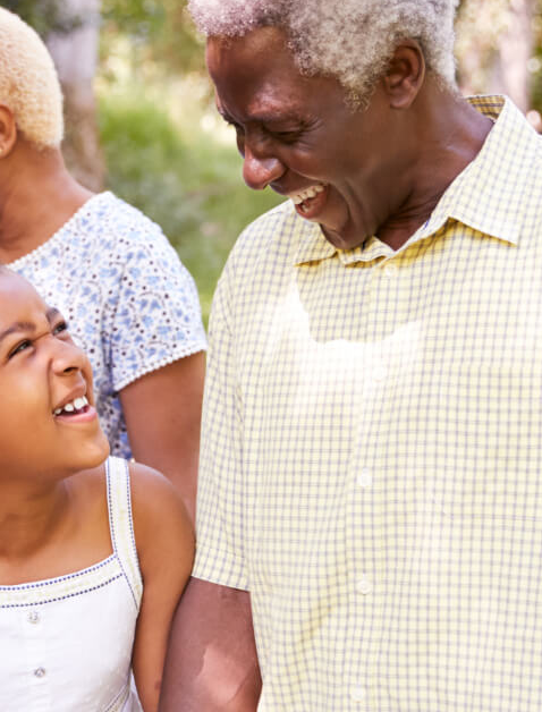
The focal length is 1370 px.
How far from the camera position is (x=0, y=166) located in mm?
2748

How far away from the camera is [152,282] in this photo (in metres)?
2.66

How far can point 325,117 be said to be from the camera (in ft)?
5.98

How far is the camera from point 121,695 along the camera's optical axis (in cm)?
225

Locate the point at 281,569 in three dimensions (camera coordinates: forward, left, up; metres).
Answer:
(1.91, -0.02, -0.30)

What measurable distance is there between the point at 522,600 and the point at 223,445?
55 centimetres

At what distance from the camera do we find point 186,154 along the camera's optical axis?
15264 millimetres

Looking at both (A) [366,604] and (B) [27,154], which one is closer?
(A) [366,604]

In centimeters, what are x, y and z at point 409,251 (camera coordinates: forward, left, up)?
(189, -19, 14)

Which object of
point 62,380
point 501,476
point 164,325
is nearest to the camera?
point 501,476

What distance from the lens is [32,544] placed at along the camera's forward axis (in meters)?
2.18

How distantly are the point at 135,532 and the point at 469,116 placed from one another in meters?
0.85

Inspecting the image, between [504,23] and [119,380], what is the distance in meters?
13.6

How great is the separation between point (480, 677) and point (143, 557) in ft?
2.21

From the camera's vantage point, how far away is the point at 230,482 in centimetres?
204

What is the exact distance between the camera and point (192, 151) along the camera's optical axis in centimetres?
1543

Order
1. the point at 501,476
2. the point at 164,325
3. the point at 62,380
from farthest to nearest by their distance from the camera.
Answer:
1. the point at 164,325
2. the point at 62,380
3. the point at 501,476

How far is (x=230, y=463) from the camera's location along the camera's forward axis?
2052 mm

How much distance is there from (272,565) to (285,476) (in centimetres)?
13

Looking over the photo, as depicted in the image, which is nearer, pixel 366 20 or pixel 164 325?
pixel 366 20

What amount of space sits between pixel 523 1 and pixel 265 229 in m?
13.8

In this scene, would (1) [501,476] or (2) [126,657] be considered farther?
(2) [126,657]

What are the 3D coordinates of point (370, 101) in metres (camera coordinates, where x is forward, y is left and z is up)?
(1.84, -0.13, 0.34)
